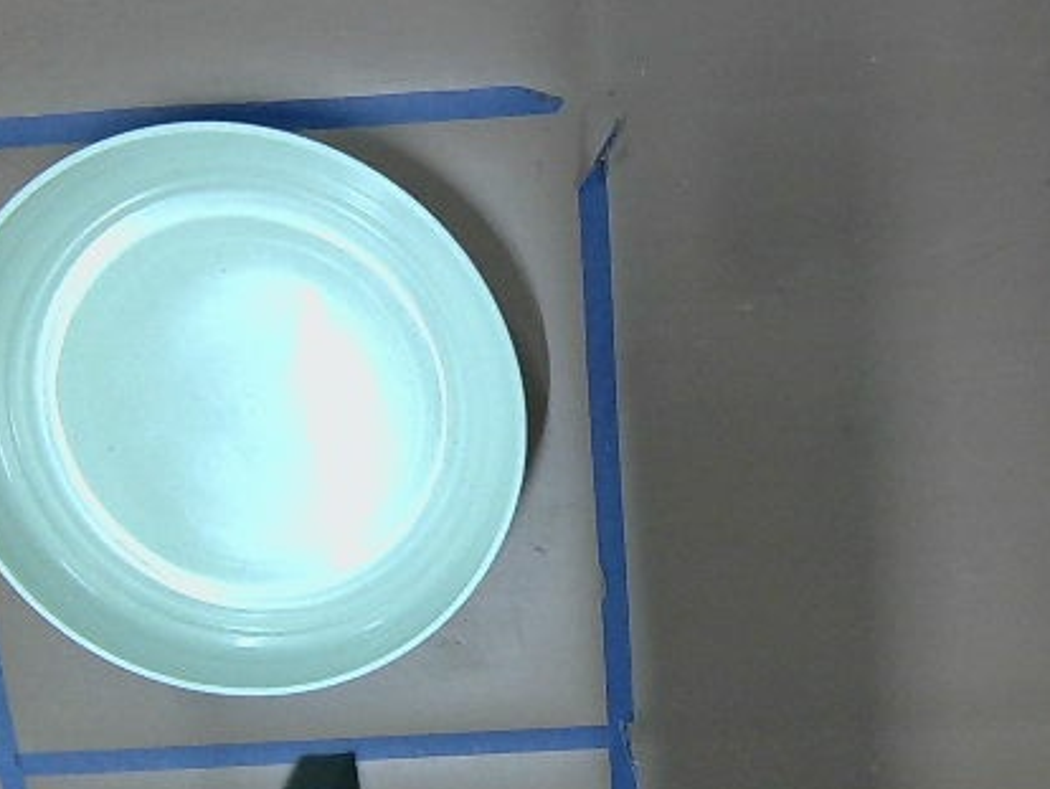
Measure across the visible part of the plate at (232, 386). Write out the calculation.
True size ≈ 19.8 cm
Edges: (230, 125), (230, 691)
Size in the image = 691 - 125 = 566 px
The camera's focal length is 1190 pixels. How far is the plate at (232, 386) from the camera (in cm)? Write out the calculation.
Distance = focal length * true size / size in the image = 1190 * 19.8 / 566 = 41.6 cm
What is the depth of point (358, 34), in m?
0.386
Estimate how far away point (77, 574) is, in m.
0.419
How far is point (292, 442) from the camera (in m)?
0.418
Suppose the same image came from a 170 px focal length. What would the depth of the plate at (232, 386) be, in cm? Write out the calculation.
Distance = focal length * true size / size in the image = 170 * 19.8 / 566 = 5.9 cm
